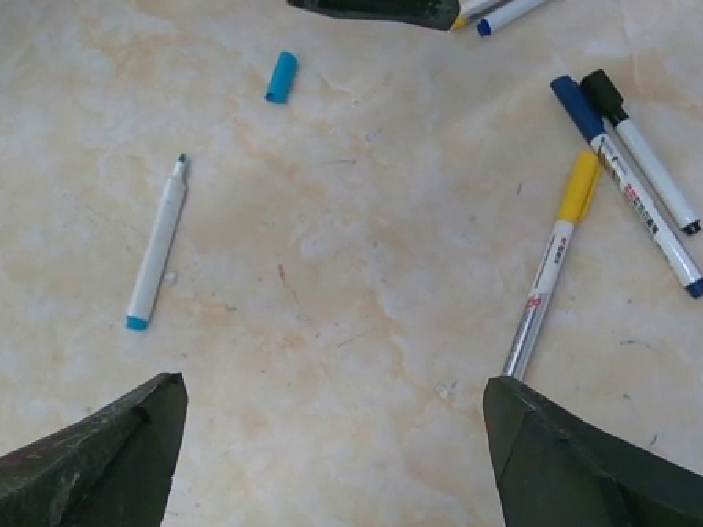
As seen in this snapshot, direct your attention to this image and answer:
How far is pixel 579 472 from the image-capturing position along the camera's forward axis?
9.0 centimetres

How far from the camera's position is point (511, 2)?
375mm

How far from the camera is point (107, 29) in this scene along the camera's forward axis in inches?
16.96

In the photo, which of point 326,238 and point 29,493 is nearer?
point 29,493

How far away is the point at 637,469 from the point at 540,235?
0.854ft

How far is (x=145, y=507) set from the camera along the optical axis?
117 mm

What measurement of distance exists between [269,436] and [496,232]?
0.545ft

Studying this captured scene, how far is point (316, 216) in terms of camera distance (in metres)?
0.361

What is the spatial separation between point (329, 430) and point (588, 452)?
0.790 ft

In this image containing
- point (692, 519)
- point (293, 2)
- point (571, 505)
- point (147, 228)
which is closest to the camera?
point (692, 519)

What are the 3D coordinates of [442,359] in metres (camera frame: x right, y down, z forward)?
(0.048, 0.051, 0.324)

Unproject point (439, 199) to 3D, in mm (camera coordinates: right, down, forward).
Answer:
(50, -36, 352)

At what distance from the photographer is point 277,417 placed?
1.080ft

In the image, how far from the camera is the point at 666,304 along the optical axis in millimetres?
314

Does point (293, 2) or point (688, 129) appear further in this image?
point (688, 129)

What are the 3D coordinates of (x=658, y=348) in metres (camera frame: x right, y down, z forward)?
(0.155, 0.043, 0.307)

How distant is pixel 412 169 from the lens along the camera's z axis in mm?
360

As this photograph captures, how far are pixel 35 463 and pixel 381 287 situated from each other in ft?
0.858

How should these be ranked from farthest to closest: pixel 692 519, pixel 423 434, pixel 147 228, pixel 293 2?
pixel 147 228, pixel 423 434, pixel 293 2, pixel 692 519

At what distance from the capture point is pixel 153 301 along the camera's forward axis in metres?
0.359

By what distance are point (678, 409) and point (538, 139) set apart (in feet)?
0.532

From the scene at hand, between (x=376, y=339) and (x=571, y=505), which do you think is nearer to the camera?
(x=571, y=505)

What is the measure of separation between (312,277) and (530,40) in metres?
0.192
